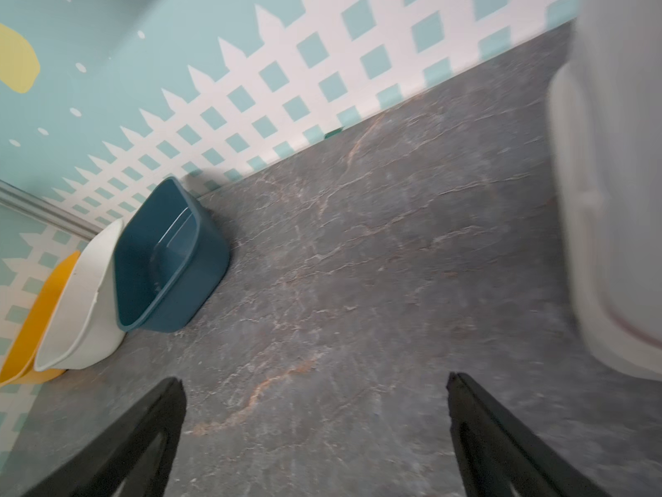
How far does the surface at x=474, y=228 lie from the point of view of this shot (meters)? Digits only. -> 0.232
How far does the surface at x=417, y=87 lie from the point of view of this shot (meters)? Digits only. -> 0.359
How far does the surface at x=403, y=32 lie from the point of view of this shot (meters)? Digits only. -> 0.308
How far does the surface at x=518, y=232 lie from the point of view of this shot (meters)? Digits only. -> 0.215
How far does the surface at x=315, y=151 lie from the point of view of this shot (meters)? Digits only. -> 0.384
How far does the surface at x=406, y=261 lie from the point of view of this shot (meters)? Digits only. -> 0.249
